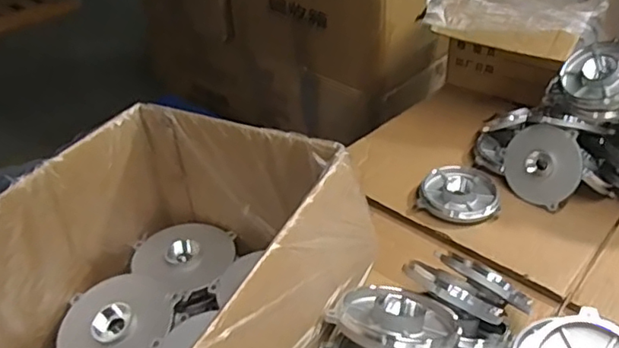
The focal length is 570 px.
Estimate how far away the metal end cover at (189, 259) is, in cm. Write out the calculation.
Edge pixels: (131, 258), (235, 258)
Real span ≈ 12.1 cm
Apparent span = 235 - 131 = 104 px
Depth = focal length · real span / apparent span = 570 · 12.1 / 104 = 66.3 cm
